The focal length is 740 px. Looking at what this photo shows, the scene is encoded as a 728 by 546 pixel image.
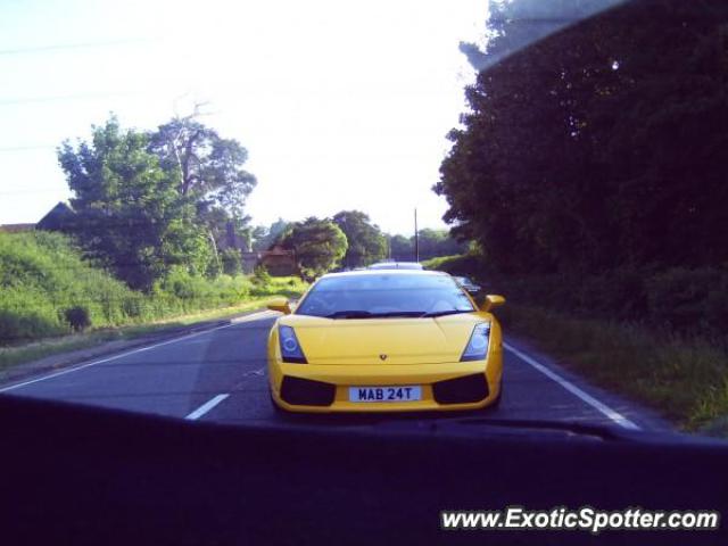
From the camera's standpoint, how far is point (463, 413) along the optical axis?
5.96 meters

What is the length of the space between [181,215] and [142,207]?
2.28 metres

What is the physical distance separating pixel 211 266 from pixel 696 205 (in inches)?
1113

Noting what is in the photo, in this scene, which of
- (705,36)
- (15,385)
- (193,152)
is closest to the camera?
(15,385)

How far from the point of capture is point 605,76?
20.8m

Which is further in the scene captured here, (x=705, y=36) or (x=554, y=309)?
(x=554, y=309)

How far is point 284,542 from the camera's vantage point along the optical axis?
1382 millimetres

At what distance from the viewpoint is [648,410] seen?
7.16 metres

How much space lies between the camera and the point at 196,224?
126ft

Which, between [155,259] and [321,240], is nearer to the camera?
[155,259]

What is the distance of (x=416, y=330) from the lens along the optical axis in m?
6.14

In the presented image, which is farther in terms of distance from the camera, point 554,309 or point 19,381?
point 554,309

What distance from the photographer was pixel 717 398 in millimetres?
6668

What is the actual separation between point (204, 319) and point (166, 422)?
26.4 metres

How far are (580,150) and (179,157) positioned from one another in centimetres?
2983

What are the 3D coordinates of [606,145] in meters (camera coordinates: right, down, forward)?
(6.55, -3.45, 19.97)

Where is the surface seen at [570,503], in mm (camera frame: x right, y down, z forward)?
(413, 461, 1479)

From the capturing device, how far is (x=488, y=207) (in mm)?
32875

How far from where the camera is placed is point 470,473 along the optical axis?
1.47m

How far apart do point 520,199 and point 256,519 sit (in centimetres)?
2511

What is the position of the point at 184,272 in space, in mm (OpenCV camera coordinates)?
(-8370, -27, 34562)

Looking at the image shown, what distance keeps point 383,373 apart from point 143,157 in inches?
1148

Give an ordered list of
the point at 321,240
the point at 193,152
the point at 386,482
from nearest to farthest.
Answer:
the point at 386,482, the point at 193,152, the point at 321,240
